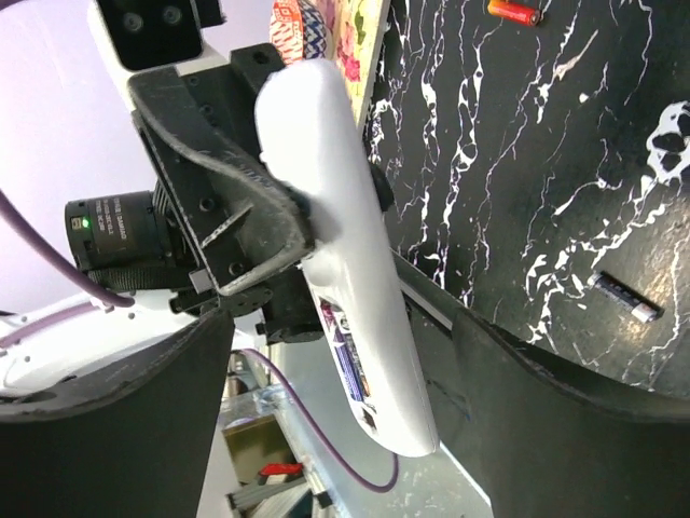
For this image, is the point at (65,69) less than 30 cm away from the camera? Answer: no
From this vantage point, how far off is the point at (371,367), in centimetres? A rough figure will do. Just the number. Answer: 14
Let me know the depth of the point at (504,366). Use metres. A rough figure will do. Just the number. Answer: 0.10
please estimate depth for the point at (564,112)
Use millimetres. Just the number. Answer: 288
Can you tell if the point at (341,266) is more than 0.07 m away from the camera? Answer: yes
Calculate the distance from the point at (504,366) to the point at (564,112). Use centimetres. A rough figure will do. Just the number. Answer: 25
